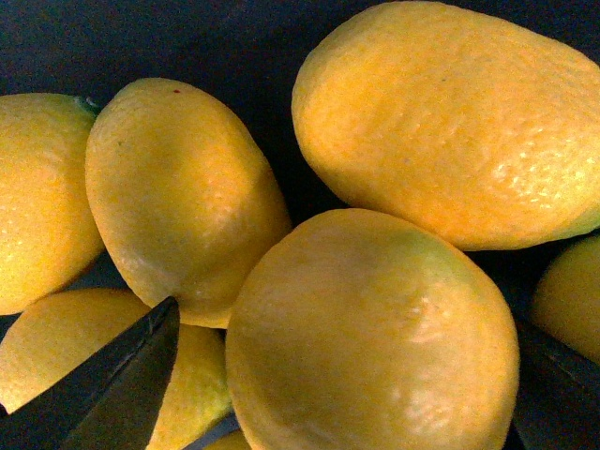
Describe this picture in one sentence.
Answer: Several yellow, lemon-like fruits lie close together against a dark background, with dark gripper fingers reaching in from the lower corners.
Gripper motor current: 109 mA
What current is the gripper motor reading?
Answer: 109 mA
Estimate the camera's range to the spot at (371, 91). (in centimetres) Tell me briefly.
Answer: The spot at (371, 91) sits 7.8 cm from the camera.
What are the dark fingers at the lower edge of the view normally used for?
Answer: Gripping and holding objects
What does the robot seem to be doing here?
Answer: It seems to be reaching in to pick up a piece of fruit.
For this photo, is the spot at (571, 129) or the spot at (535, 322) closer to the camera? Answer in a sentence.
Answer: From the camera's viewpoint, the closer of the spot at (571, 129) and the spot at (535, 322) is the spot at (571, 129).
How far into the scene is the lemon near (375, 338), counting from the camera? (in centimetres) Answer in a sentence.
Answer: The lemon near (375, 338) lies at roughly 6.1 cm from the camera.
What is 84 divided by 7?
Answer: 84 divided by 7 is 12.
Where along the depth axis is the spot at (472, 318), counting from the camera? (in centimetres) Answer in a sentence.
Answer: Along the camera's viewing axis, the spot at (472, 318) is 6.5 cm out.
